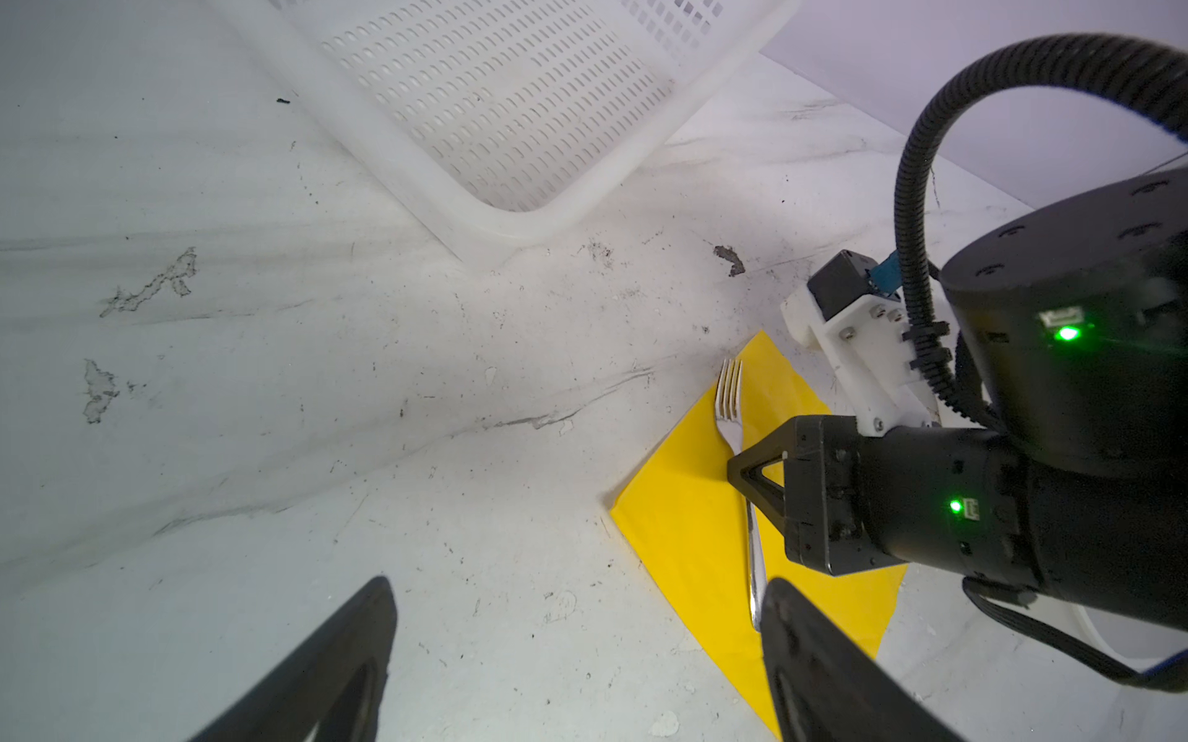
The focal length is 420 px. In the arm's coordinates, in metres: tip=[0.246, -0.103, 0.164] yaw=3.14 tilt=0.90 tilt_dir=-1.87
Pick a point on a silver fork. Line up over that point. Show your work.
Silver fork: pixel (727, 400)
Spot straight below the gripper: (483, 572)
Offset right in the image ≈ 0.168 m
Offset up in the image ≈ 0.104 m
Image right, in the arm's axes = (cos(yaw), sin(yaw)) = (cos(3.14), sin(3.14)) = (-1.000, 0.002)
Image up, in the arm's axes = (-sin(yaw), cos(yaw)) = (-0.002, -1.000)
Move = offset right × image right + offset up × image up = 0.168 × (-1.000, 0.002) + 0.104 × (-0.002, -1.000) = (-0.168, -0.104) m
Target = tip + move = (0.246, -0.103) + (-0.168, -0.104) = (0.078, -0.207) m
Length of the move = √((-0.168)² + (-0.104)²) = 0.198 m
Already lined up (within 0.02 m)? 0.198 ≥ 0.02, so no
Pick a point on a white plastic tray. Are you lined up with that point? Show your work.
White plastic tray: pixel (501, 106)
Spot straight below the gripper: (483, 572)
Offset right in the image ≈ -0.013 m (measured in the arm's xy plane; from this camera angle, the point appears right of the landing spot)
Offset up in the image ≈ 0.302 m
Image right, in the arm's axes = (cos(yaw), sin(yaw)) = (cos(3.14), sin(3.14)) = (-1.000, 0.002)
Image up, in the arm's axes = (-sin(yaw), cos(yaw)) = (-0.002, -1.000)
Move = offset right × image right + offset up × image up = -0.013 × (-1.000, 0.002) + 0.302 × (-0.002, -1.000) = (0.012, -0.302) m
Target = tip + move = (0.246, -0.103) + (0.012, -0.302) = (0.258, -0.405) m
Length of the move = √(0.012² + (-0.302)²) = 0.302 m
Lined up (within 0.02 m)? 0.302 ≥ 0.02, so no
